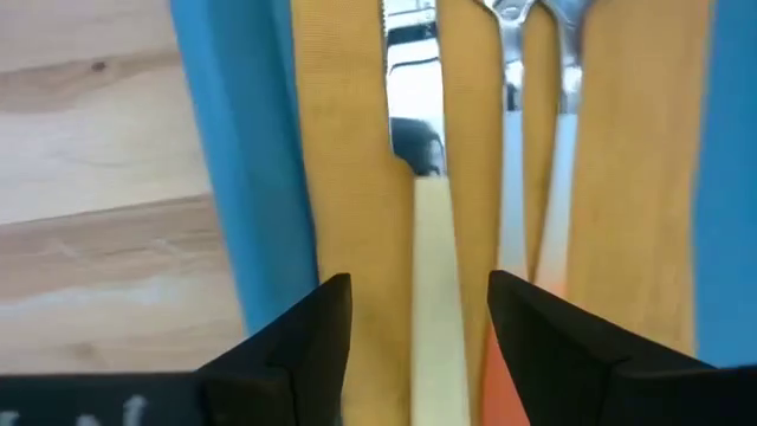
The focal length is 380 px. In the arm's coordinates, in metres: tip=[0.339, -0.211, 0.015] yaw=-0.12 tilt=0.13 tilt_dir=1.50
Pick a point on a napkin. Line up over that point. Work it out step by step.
Napkin: pixel (343, 141)
Going straight down, the gripper lands at: (415, 274)
Offset right in the picture ≈ -0.021 m
Offset up in the picture ≈ 0.040 m
Picture right, in the arm's axes = (cos(yaw), sin(yaw)) = (cos(-0.12), sin(-0.12)) = (0.993, -0.120)
Picture up, in the arm's axes = (-sin(yaw), cos(yaw)) = (0.120, 0.993)
Move = offset right × picture right + offset up × picture up = -0.021 × (0.993, -0.120) + 0.040 × (0.120, 0.993) = (-0.016, 0.042) m
Target = tip + move = (0.339, -0.211) + (-0.016, 0.042) = (0.323, -0.169) m
Distance to move = √((-0.016)² + 0.042²) = 0.045 m
Already lined up (within 0.02 m)? 0.045 ≥ 0.02, so no
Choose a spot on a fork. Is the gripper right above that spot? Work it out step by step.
Fork: pixel (512, 108)
Going straight down, the gripper lands at: (415, 274)
Offset right in the picture ≈ 0.028 m
Offset up in the picture ≈ 0.050 m
Picture right, in the arm's axes = (cos(yaw), sin(yaw)) = (cos(-0.12), sin(-0.12)) = (0.993, -0.120)
Picture up, in the arm's axes = (-sin(yaw), cos(yaw)) = (0.120, 0.993)
Move = offset right × picture right + offset up × picture up = 0.028 × (0.993, -0.120) + 0.050 × (0.120, 0.993) = (0.034, 0.046) m
Target = tip + move = (0.339, -0.211) + (0.034, 0.046) = (0.373, -0.165) m
Distance to move = √(0.034² + 0.046²) = 0.057 m
Lined up (within 0.02 m)? 0.057 ≥ 0.02, so no
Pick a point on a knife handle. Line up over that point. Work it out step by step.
Knife handle: pixel (432, 343)
Going straight down, the gripper lands at: (415, 274)
Offset right in the picture ≈ 0.006 m
Offset up in the picture ≈ -0.021 m
Picture right, in the arm's axes = (cos(yaw), sin(yaw)) = (cos(-0.12), sin(-0.12)) = (0.993, -0.120)
Picture up, in the arm's axes = (-sin(yaw), cos(yaw)) = (0.120, 0.993)
Move = offset right × picture right + offset up × picture up = 0.006 × (0.993, -0.120) + (-0.021) × (0.120, 0.993) = (0.003, -0.022) m
Target = tip + move = (0.339, -0.211) + (0.003, -0.022) = (0.342, -0.233) m
Distance to move = √(0.003² + (-0.022)²) = 0.022 m
Already lined up (within 0.02 m)? 0.022 ≥ 0.02, so no
